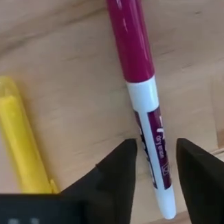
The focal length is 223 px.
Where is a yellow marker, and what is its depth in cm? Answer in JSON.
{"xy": [22, 133], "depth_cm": 9.6}
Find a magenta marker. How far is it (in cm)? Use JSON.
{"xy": [137, 75], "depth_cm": 8.9}
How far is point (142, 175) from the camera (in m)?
0.12
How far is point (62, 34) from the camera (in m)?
0.09
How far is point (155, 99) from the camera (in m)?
0.10
